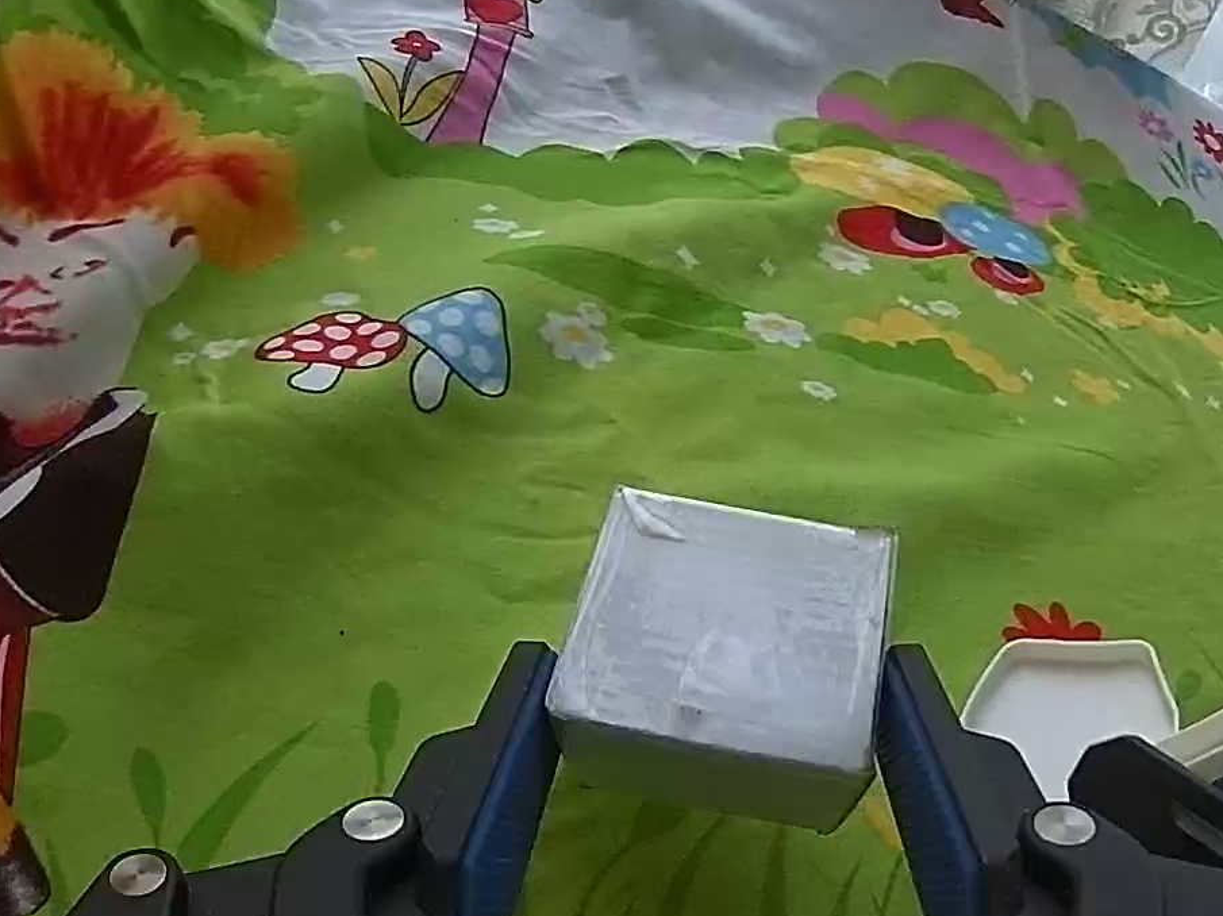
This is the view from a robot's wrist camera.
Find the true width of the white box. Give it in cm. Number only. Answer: 4.3
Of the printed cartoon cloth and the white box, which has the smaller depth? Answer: white box
